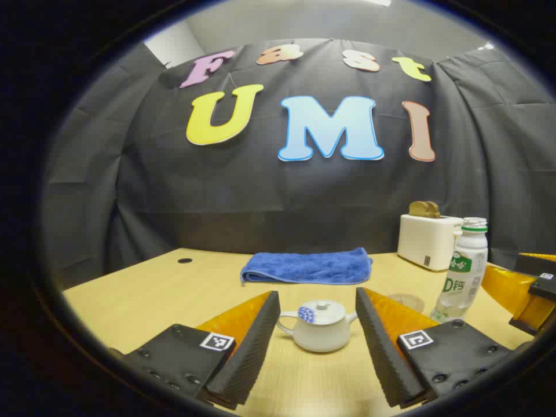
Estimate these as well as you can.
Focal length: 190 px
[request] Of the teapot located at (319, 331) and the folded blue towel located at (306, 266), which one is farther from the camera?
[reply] the folded blue towel
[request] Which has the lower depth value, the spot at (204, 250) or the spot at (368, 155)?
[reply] the spot at (368, 155)
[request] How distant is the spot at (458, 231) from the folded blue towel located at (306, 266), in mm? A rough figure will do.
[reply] 457mm
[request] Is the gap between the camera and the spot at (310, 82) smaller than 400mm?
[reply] no
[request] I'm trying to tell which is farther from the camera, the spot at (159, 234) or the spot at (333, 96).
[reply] the spot at (159, 234)
